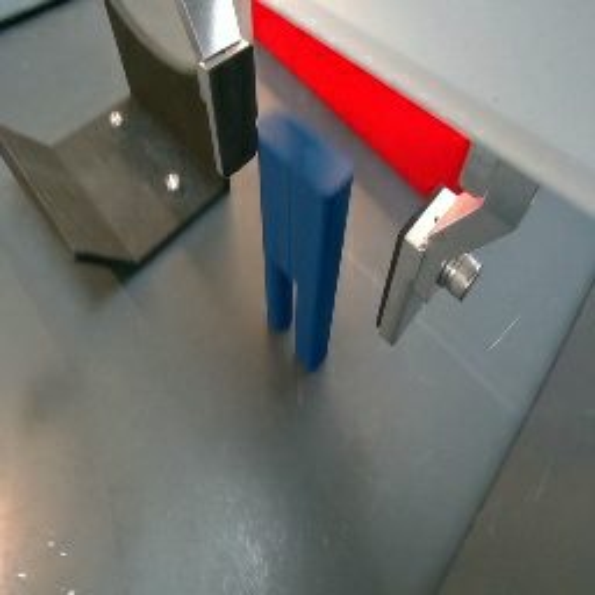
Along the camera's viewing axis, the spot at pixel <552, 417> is 173 mm out.
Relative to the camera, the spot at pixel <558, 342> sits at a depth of 209 mm.
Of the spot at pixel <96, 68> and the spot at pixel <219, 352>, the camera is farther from the spot at pixel <96, 68>.
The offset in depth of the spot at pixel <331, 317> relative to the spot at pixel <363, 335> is -35 mm.
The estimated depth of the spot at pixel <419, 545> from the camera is 165 mm.
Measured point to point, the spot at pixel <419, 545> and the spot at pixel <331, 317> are 88 mm apart.
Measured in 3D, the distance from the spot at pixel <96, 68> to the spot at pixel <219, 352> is 255 mm.
